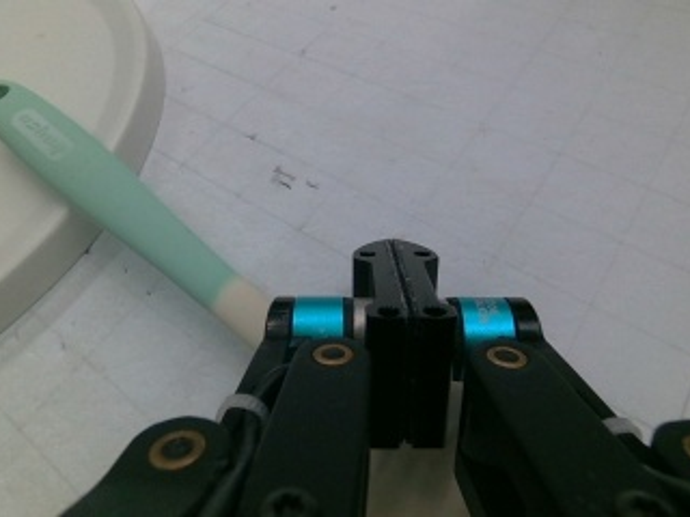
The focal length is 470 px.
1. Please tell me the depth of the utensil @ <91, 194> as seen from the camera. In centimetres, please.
Approximately 12.0 cm.
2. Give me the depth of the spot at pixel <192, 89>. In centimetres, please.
16.4 cm, roughly.
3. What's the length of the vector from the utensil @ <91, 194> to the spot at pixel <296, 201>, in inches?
Just about 2.1 in.
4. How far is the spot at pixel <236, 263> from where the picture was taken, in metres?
Maybe 0.126 m.
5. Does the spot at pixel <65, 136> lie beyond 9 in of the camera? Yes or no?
No
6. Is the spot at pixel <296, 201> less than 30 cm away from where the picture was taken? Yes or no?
Yes
